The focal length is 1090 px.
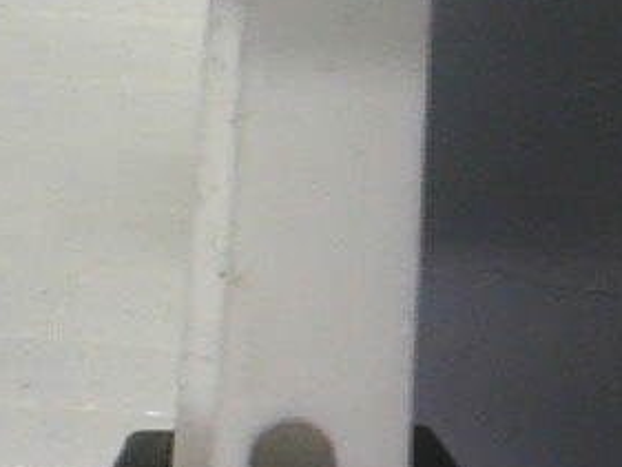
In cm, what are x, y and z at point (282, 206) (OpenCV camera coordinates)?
(-0.2, -0.2, 8.7)

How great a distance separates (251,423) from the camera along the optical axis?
8.2 centimetres

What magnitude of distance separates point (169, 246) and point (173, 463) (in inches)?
27.17

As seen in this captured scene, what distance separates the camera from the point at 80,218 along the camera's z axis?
779mm

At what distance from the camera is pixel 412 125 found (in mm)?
88

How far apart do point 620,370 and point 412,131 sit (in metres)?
1.04

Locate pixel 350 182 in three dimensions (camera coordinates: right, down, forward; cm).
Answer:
(0.3, -0.4, 8.8)

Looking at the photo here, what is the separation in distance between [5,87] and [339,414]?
78.7cm

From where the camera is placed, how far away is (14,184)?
2.608 feet

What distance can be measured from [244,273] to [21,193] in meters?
0.74

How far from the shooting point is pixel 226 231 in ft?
0.28

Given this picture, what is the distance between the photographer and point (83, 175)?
2.584ft

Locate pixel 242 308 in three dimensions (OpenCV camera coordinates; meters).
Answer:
(-0.005, 0.006, 0.084)

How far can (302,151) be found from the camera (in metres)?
0.09

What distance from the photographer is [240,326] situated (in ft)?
0.27

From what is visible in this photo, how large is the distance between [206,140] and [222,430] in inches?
0.96

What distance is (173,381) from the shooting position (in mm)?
766
